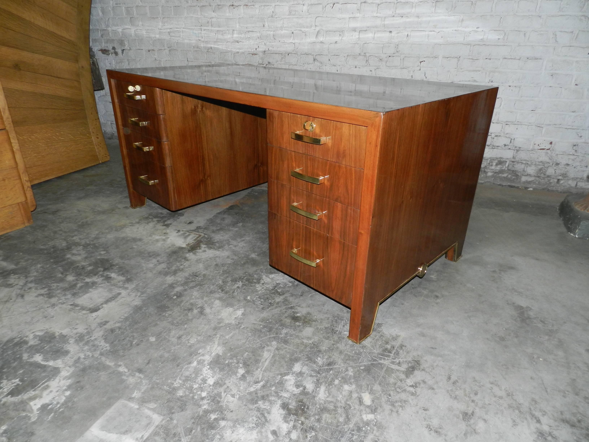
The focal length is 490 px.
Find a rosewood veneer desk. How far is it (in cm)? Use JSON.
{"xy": [314, 164], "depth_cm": 183.7}
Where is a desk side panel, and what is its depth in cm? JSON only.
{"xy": [423, 187], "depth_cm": 190.3}
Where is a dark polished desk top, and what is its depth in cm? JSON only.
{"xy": [314, 85], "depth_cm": 219.6}
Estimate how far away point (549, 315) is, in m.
2.076
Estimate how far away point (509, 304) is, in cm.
215.1
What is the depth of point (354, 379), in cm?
175.4
